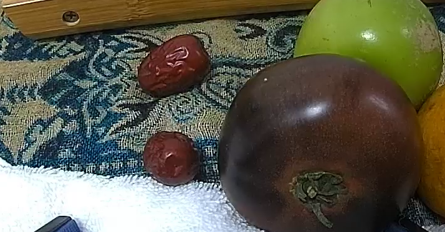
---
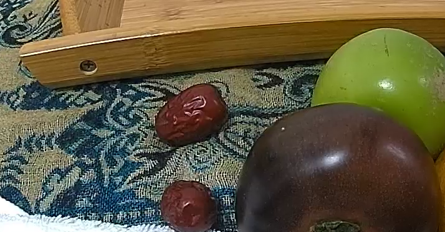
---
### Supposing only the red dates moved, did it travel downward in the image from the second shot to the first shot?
no

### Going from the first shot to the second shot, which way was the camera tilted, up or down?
up

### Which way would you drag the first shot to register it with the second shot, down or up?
down

